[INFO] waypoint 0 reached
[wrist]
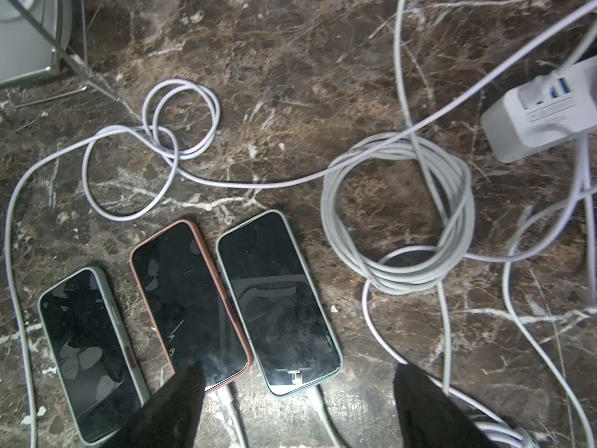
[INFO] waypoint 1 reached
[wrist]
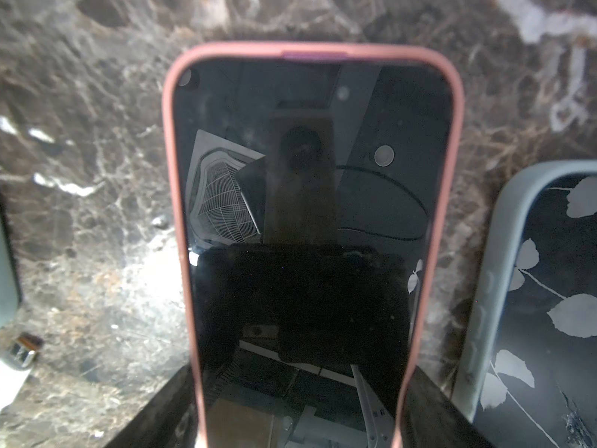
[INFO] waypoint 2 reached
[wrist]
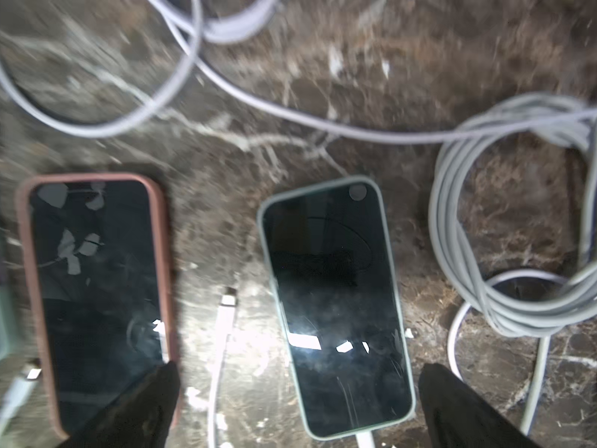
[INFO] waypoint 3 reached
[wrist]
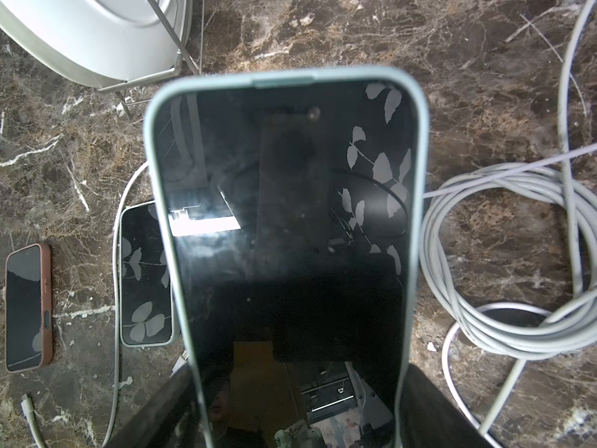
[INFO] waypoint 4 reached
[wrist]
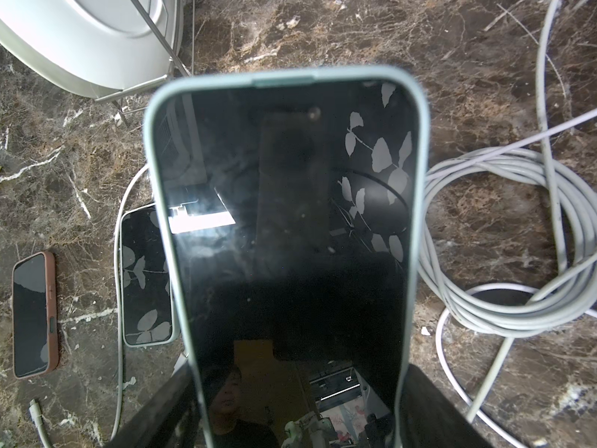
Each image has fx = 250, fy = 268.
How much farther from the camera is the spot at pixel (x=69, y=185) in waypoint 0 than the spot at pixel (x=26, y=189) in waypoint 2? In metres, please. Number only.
0.13

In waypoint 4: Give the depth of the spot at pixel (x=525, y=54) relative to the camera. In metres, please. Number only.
0.22

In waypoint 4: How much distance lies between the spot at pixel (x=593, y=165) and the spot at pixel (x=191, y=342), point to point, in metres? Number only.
0.29

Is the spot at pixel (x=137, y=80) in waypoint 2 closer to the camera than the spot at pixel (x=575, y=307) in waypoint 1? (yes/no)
No.

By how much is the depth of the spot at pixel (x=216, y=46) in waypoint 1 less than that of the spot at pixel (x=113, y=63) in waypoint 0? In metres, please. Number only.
0.22

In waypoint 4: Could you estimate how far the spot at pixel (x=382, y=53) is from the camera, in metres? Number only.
0.26

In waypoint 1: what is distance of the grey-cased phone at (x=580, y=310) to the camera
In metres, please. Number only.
0.08

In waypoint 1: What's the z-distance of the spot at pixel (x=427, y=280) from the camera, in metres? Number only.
0.08

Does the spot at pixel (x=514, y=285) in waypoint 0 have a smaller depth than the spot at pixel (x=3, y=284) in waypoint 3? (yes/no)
Yes.

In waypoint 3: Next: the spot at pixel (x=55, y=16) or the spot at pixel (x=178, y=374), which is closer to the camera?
spot at pixel (x=178, y=374)

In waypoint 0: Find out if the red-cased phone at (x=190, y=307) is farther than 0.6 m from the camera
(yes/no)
No.

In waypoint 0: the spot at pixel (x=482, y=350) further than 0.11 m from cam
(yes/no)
Yes.

